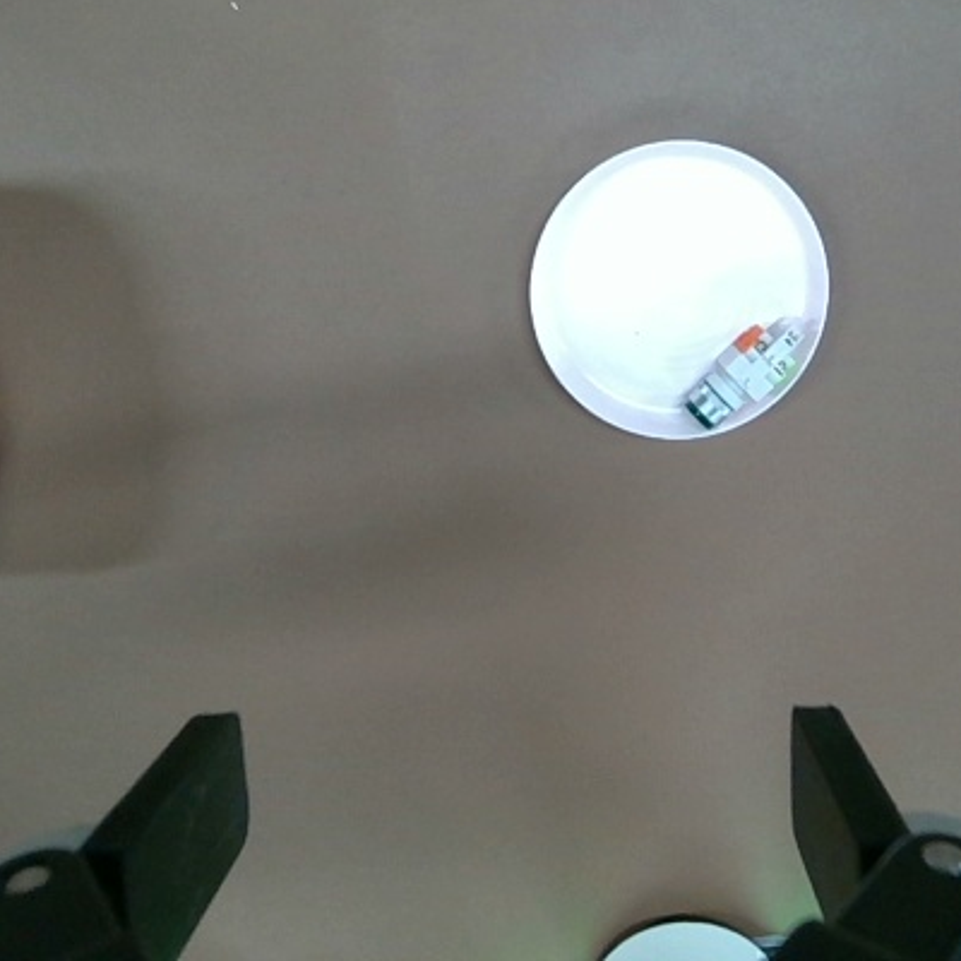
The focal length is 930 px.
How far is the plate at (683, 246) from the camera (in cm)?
57.7
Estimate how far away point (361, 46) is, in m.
0.56
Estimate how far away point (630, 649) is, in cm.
63.8
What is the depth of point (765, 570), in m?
0.63
